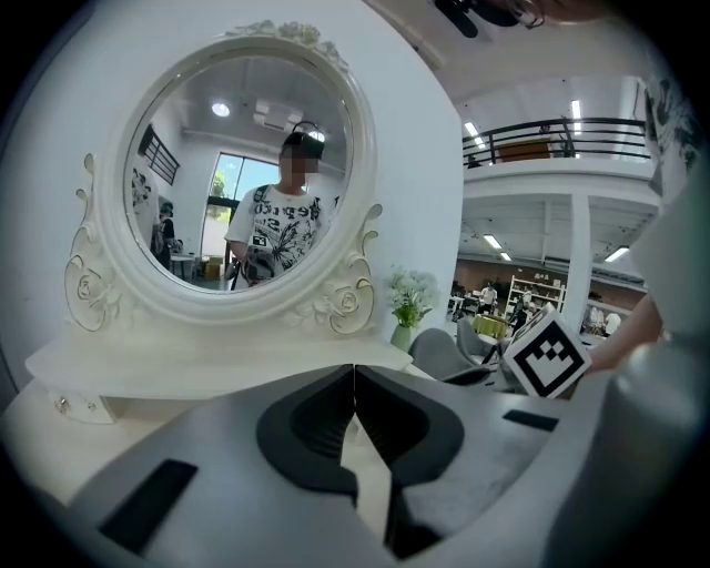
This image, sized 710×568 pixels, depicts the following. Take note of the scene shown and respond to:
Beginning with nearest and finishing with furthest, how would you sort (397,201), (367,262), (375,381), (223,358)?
(375,381)
(223,358)
(367,262)
(397,201)

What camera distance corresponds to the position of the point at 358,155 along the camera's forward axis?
313 millimetres

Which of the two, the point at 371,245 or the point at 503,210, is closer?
the point at 371,245

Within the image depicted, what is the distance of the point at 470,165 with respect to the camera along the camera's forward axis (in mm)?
2391

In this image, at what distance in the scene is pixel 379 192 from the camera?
1.322 feet

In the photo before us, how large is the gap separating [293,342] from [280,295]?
0.346 ft

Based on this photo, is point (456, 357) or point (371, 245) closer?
point (371, 245)

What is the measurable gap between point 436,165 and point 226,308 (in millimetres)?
810

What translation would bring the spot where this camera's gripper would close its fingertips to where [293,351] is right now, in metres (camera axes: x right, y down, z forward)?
(-0.128, 0.079, 0.191)

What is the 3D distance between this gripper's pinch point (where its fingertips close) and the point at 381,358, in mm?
252

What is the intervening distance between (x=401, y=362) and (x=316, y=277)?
9.71 inches

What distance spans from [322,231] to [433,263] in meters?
0.489

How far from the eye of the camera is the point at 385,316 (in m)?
0.442

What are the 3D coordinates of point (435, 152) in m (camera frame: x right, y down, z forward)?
(0.323, -0.530, 0.541)

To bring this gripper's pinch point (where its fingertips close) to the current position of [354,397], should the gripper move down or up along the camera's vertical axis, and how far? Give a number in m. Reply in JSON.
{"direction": "down", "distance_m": 0.021}

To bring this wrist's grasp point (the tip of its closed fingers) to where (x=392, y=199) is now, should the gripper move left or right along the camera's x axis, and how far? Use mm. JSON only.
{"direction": "right", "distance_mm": 93}

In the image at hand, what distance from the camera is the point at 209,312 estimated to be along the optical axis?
0.723 ft

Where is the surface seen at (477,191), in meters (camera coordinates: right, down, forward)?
(2.083, -1.571, 2.288)

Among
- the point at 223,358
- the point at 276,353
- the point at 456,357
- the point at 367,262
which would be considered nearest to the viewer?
the point at 223,358

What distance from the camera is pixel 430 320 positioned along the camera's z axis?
0.723m

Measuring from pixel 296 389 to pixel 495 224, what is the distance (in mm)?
5123

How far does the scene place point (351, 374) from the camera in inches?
3.79

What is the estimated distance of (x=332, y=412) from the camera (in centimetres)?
7.8

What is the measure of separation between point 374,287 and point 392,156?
37.8cm

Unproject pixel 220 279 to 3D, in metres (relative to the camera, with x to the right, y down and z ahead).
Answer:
(-0.245, -0.007, 0.255)

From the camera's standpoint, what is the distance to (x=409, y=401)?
0.062 metres
